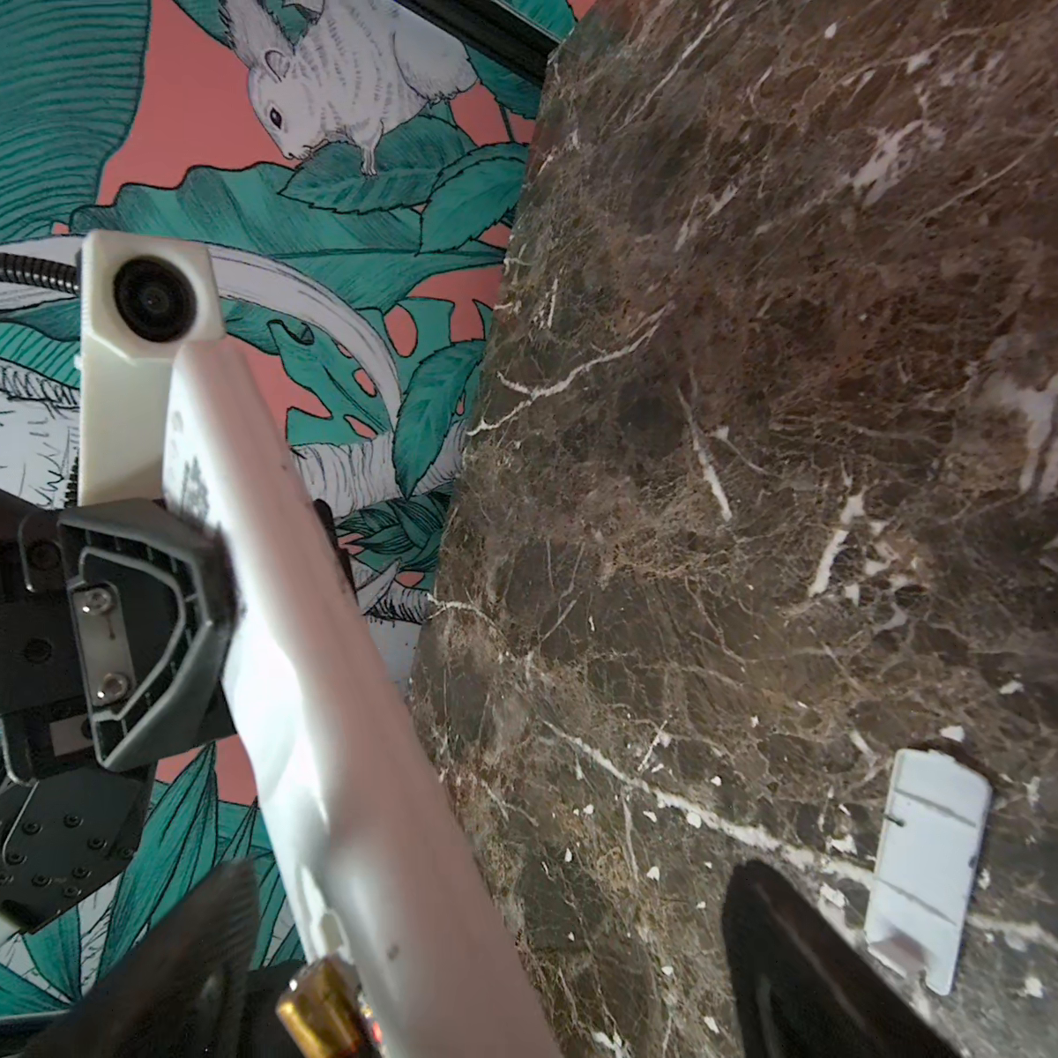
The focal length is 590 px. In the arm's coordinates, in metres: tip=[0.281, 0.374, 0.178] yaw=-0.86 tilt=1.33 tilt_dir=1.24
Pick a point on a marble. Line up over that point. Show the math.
Marble: pixel (901, 465)
Going straight down, the gripper lands at: (480, 888)
Error right in the image ≈ 0.013 m
Error up in the image ≈ 0.123 m
Image right, in the arm's axes = (cos(yaw), sin(yaw)) = (cos(-0.86), sin(-0.86)) = (0.652, -0.758)
Image up, in the arm's axes = (-sin(yaw), cos(yaw)) = (0.758, 0.652)
Move = error right * image right + error up * image up = 0.013 * (0.652, -0.758) + 0.123 * (0.758, 0.652) = (0.102, 0.070) m
New position = tip + move = (0.281, 0.374) + (0.102, 0.070) = (0.383, 0.444) m
Length of the move = sqrt(0.102^2 + 0.070^2) = 0.124 m
Lined up before moving (within 0.02 m)? 0.124 >= 0.02, so no
